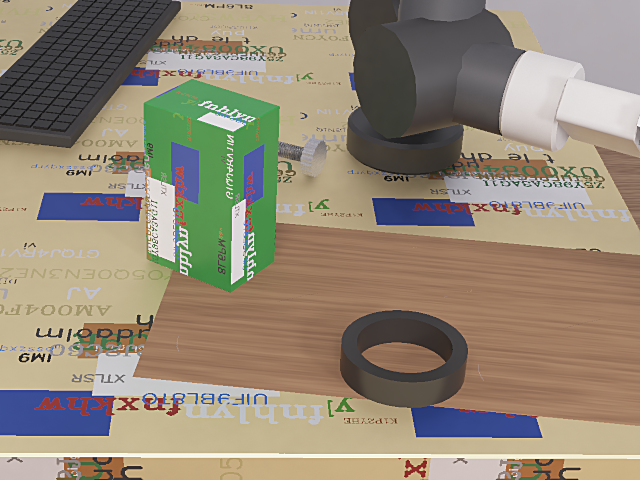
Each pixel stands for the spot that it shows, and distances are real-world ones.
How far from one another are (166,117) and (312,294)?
198 mm

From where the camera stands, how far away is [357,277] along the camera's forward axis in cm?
115.4

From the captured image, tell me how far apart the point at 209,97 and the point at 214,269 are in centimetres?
14.8

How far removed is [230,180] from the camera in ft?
3.503

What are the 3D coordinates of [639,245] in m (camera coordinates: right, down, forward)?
(0.303, 0.005, 1.230)

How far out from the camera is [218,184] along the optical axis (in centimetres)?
107.7

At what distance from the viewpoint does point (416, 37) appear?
3.363 feet

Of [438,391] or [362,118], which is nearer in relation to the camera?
[438,391]

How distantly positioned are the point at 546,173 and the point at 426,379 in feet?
1.434

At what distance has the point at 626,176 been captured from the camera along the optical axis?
3.117m

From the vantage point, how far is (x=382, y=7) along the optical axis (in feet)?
4.152

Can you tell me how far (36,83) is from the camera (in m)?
1.450

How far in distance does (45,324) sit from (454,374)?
339 mm

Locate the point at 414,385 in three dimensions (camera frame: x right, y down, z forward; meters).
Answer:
(0.072, 0.110, 0.982)

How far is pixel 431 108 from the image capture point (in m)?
1.030

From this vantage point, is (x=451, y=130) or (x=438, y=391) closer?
(x=438, y=391)

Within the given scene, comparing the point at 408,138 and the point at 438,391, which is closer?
the point at 438,391
